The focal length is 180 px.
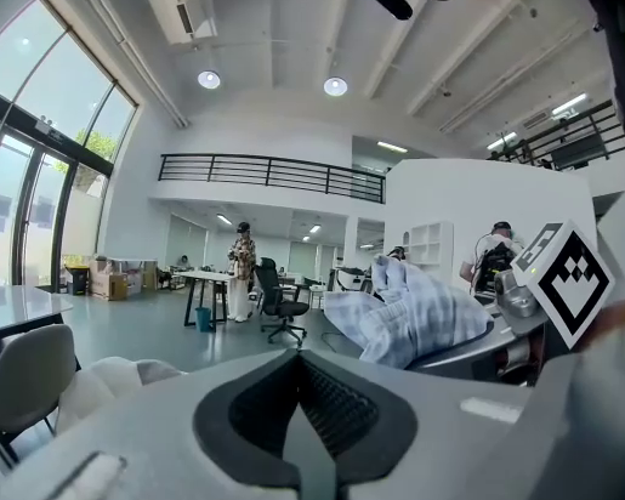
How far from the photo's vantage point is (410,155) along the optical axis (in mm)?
4963

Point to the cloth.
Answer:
(408,314)

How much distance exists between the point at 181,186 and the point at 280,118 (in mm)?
3101

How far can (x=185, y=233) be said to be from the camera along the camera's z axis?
5.57 metres

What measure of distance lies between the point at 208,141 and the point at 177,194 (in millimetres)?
1654

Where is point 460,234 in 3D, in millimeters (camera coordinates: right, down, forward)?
(2040, -230, 2203)

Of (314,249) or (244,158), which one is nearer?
(244,158)

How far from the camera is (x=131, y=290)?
2.68 meters

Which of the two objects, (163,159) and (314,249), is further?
(314,249)

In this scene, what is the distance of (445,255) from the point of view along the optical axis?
233.2cm

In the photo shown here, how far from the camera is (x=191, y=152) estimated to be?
154.76 inches

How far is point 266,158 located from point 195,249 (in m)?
4.77

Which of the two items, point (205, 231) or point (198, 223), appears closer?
point (198, 223)

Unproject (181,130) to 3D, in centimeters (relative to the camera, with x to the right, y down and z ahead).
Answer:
(-357.6, -345.5, 393.1)

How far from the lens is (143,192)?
332.6 cm

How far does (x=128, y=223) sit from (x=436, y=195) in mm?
6137

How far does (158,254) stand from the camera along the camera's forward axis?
4182mm

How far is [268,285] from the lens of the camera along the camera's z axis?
238.3 centimetres
